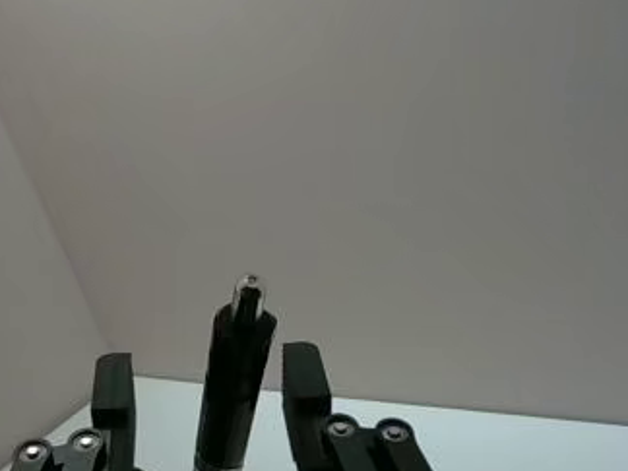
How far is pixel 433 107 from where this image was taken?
1.903ft

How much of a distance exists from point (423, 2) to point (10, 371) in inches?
24.76

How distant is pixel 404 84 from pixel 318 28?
8.0cm

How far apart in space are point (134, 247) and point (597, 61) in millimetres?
553

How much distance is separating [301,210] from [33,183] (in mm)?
409

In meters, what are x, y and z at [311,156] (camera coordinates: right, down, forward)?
(-0.004, -0.069, 0.666)

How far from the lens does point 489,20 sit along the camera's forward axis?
52.3 centimetres

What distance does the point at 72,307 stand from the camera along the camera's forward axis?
0.937 meters

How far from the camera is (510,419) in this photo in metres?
0.692

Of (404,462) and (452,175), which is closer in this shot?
(404,462)

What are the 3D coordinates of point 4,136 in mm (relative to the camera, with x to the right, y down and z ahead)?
(-367, -116, 861)

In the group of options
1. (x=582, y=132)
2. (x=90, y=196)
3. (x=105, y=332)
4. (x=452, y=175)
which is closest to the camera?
(x=582, y=132)

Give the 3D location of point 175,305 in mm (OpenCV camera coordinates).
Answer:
(-162, 81, 890)

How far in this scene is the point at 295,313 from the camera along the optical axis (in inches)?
30.67

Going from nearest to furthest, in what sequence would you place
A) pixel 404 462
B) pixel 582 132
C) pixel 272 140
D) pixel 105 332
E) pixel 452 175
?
pixel 404 462 → pixel 582 132 → pixel 452 175 → pixel 272 140 → pixel 105 332

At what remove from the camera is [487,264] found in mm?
628

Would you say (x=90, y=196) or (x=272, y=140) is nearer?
(x=272, y=140)

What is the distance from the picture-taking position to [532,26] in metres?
0.510

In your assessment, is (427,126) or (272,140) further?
(272,140)

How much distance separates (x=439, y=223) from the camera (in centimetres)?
63.3

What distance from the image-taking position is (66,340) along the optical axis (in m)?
0.932

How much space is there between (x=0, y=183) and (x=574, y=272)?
2.031 feet

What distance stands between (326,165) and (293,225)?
3.22 inches
